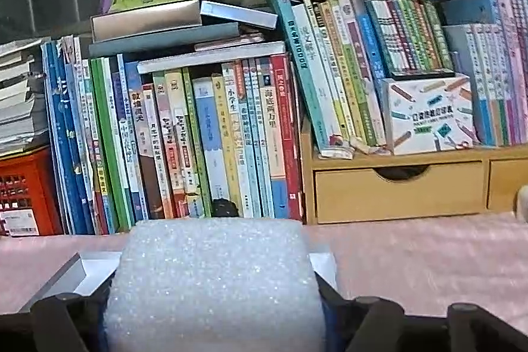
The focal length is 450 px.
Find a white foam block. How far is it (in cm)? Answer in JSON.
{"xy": [214, 310], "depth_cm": 10.1}
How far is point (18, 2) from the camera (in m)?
0.894
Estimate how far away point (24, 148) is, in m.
0.588
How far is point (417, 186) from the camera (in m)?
0.539
